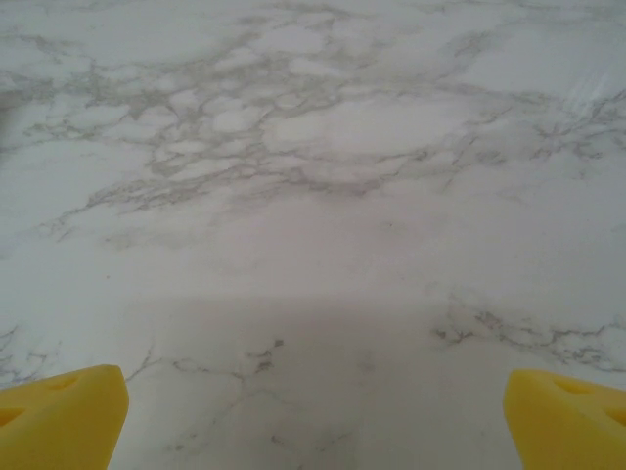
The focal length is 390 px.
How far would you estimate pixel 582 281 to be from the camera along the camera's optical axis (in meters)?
0.167

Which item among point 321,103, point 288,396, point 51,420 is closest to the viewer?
point 51,420

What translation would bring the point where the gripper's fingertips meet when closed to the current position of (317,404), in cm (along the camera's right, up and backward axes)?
(0.1, -2.6, -5.1)

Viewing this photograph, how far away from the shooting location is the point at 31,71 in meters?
0.291

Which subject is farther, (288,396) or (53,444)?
(288,396)

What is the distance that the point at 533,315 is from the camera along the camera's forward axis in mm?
159

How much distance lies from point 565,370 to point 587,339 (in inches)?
0.70

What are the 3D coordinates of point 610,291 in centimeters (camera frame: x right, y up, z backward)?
(12.8, -2.3, -16.4)

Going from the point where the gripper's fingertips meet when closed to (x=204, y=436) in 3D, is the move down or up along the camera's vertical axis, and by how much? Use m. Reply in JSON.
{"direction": "down", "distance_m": 0.036}

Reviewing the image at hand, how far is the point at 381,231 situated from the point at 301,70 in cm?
15.0

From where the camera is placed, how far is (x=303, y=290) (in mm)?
172

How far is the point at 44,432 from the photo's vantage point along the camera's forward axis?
6.8 centimetres

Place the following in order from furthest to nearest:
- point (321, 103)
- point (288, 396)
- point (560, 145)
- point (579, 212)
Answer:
point (321, 103), point (560, 145), point (579, 212), point (288, 396)

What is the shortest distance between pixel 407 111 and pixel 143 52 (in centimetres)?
21.2

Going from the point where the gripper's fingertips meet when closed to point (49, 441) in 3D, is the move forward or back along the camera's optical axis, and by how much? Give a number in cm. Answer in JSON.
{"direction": "back", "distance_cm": 2.4}

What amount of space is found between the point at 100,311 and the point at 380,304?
0.409ft

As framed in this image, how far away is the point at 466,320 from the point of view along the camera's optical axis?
16.0 centimetres

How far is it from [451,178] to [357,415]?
0.130 meters

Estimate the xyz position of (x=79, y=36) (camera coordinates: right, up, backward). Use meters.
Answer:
(-0.196, 0.169, -0.320)

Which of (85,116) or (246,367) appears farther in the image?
(85,116)

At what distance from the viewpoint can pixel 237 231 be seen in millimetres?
193

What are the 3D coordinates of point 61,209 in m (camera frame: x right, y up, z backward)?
(-0.138, 0.016, -0.209)

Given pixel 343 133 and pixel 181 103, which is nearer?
pixel 343 133

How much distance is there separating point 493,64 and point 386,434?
250 millimetres

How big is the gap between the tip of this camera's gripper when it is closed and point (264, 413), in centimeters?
6.1

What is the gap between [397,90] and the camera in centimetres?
25.3

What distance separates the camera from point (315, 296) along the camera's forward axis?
170mm
